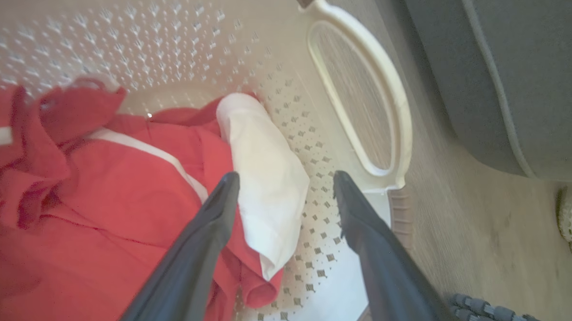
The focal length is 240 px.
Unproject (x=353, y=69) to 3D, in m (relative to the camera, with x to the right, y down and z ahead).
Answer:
(0.105, -0.144, 0.362)

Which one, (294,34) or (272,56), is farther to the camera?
(272,56)

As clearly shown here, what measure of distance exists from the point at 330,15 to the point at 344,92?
0.25 m

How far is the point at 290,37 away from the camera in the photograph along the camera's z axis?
0.14 m

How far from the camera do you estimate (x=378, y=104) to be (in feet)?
1.25

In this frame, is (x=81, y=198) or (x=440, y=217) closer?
(x=81, y=198)

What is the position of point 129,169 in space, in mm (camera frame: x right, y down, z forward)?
(-121, 7, 182)

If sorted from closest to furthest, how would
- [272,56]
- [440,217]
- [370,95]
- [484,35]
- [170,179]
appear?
1. [272,56]
2. [170,179]
3. [484,35]
4. [370,95]
5. [440,217]

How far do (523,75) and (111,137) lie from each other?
42.1 cm

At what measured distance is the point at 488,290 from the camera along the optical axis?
0.48 m

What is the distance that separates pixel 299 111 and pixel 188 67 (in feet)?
0.31

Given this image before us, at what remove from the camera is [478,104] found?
297 millimetres

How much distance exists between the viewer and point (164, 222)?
0.18 metres

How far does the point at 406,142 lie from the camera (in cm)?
12.0

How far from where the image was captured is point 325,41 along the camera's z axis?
13.53 inches

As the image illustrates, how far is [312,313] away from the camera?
0.16m

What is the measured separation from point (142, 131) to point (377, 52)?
0.19 m

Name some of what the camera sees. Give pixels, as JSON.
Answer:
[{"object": "white panel", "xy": [268, 176]}]
